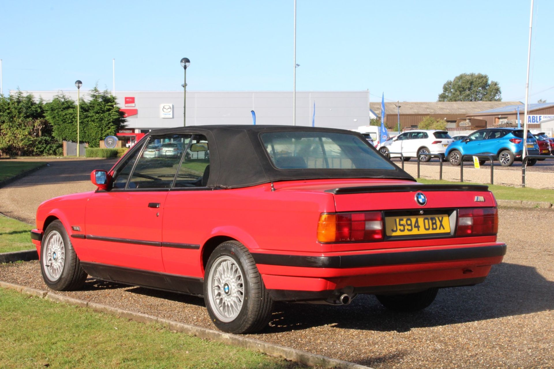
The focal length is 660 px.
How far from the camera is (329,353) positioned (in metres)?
4.28

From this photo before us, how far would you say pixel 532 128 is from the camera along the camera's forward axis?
7012cm

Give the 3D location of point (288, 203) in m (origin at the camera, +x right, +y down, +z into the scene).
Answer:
(0.07, 0.13, 4.41)

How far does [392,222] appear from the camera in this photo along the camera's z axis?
443cm

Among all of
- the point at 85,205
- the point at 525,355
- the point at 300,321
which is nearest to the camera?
the point at 525,355

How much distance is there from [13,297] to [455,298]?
13.3 ft

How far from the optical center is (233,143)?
17.1 ft

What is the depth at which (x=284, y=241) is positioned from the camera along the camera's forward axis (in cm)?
439

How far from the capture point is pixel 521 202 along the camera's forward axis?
570 inches

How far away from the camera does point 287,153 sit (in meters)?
5.18

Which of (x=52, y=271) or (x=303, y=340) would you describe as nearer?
(x=303, y=340)

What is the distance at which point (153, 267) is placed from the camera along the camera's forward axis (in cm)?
552

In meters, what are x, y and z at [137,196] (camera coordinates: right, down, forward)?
(-1.21, 0.10, 5.71)

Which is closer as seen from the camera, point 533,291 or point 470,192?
point 470,192

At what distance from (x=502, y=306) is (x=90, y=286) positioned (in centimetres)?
406

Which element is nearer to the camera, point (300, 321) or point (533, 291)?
point (300, 321)

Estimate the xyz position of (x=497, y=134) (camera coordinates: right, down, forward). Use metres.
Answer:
(10.12, -2.28, 30.33)

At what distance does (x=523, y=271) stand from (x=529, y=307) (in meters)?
1.71

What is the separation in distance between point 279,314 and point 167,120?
233 ft

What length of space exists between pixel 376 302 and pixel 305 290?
191 cm

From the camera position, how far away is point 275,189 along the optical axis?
4688 mm

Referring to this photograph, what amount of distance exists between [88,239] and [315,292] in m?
2.77

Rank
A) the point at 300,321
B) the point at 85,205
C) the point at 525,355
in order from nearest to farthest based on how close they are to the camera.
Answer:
the point at 525,355, the point at 300,321, the point at 85,205
